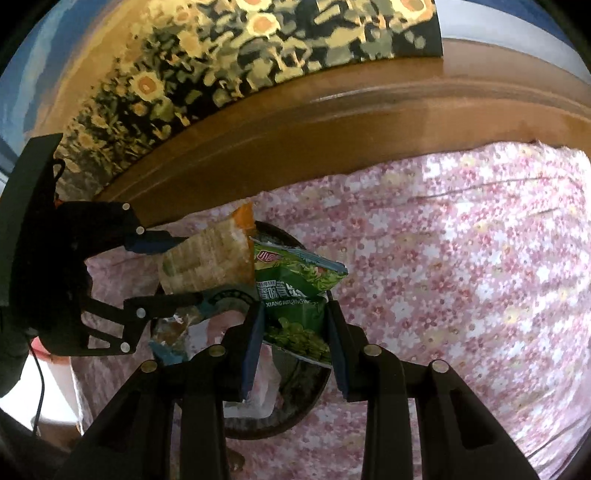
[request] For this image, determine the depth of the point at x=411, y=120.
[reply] 0.12 metres.
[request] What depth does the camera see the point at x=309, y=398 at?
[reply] 0.12 metres.
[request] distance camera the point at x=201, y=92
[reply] 0.14 metres.
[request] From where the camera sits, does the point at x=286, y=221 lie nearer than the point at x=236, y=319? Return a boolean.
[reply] False
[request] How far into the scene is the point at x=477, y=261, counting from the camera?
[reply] 0.12 metres.
